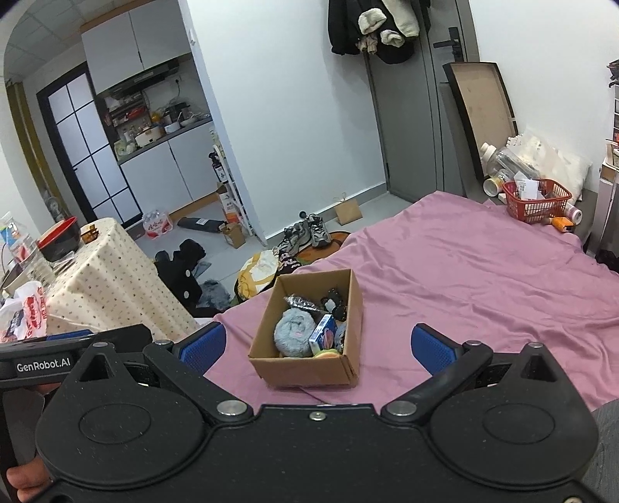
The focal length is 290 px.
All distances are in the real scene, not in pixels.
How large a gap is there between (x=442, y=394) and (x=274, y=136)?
4.976 feet

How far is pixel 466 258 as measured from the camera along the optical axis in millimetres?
586

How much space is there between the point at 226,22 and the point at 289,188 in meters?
0.987

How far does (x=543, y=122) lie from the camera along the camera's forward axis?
75.5cm

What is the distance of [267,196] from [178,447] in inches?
61.42

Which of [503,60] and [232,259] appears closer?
[503,60]

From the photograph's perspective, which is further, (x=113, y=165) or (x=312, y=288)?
(x=113, y=165)

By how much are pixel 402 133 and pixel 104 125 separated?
8.807 feet

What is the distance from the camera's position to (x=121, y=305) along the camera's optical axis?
60.2 centimetres

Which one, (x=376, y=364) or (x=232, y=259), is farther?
(x=232, y=259)

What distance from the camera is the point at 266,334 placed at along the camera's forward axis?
47.4cm

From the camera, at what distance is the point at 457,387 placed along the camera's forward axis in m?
0.064

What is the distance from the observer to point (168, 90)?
7.241 feet

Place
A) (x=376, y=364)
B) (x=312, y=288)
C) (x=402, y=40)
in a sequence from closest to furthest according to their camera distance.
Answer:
(x=376, y=364)
(x=312, y=288)
(x=402, y=40)

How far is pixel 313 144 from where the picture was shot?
1531mm

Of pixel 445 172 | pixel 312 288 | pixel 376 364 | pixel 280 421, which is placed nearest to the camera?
pixel 280 421

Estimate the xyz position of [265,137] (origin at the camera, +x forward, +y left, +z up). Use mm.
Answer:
(1385, 269, 608)

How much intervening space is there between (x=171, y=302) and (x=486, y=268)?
0.915 m

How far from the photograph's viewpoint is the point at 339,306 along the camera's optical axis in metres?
0.526

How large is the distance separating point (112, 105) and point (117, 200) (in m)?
0.987

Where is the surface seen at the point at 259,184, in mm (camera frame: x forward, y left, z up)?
(1490, 310, 377)

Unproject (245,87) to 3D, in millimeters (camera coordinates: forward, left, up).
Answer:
(1209, 356, 820)

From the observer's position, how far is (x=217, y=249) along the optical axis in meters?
1.811
